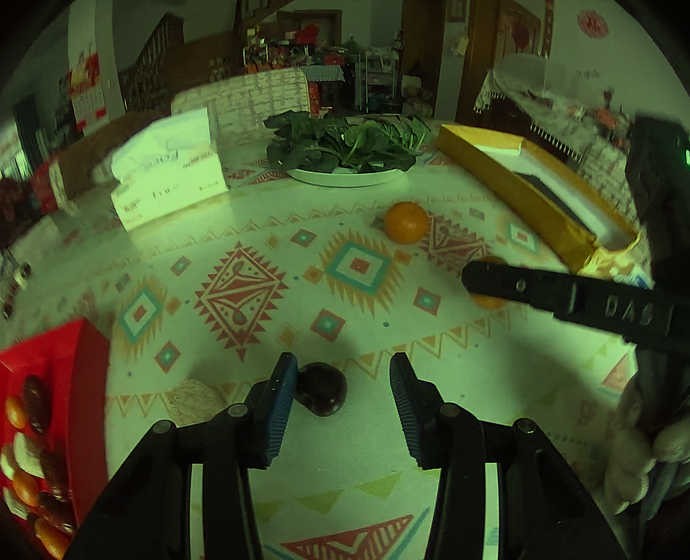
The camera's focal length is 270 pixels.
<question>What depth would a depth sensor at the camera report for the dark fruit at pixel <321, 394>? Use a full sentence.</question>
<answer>The dark fruit at pixel <321, 394> appears at a camera distance of 11.8 centimeters.</answer>
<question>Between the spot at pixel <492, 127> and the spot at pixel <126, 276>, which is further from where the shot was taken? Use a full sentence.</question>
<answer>Of the spot at pixel <126, 276> and the spot at pixel <492, 127>, the more distant from the viewpoint is the spot at pixel <492, 127>.</answer>
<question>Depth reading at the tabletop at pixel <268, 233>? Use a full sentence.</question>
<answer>The depth at the tabletop at pixel <268, 233> is 22.5 centimeters.</answer>
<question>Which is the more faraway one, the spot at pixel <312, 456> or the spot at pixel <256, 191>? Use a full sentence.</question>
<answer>Of the spot at pixel <312, 456> and the spot at pixel <256, 191>, the camera is farther from the spot at pixel <256, 191>.</answer>
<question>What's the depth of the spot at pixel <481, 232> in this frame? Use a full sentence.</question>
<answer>Along the camera's viewing axis, the spot at pixel <481, 232> is 23.2 centimeters out.</answer>
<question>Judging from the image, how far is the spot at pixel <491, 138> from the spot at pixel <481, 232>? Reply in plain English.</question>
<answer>Straight-line distance, the spot at pixel <491, 138> to the spot at pixel <481, 232>: 30.2 centimeters.</answer>
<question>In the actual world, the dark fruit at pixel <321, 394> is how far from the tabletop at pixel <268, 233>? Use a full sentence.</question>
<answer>Taking depth into account, the dark fruit at pixel <321, 394> and the tabletop at pixel <268, 233> are 15.7 centimeters apart.</answer>
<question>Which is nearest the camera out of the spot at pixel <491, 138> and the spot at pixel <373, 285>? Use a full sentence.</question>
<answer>Between the spot at pixel <373, 285> and the spot at pixel <491, 138>, the nearer to the camera turns out to be the spot at pixel <373, 285>.</answer>
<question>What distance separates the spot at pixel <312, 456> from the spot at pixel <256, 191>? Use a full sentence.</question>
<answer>Measured in 3D, the distance from the spot at pixel <312, 456> to the spot at pixel <256, 191> is 26.8 centimeters.</answer>
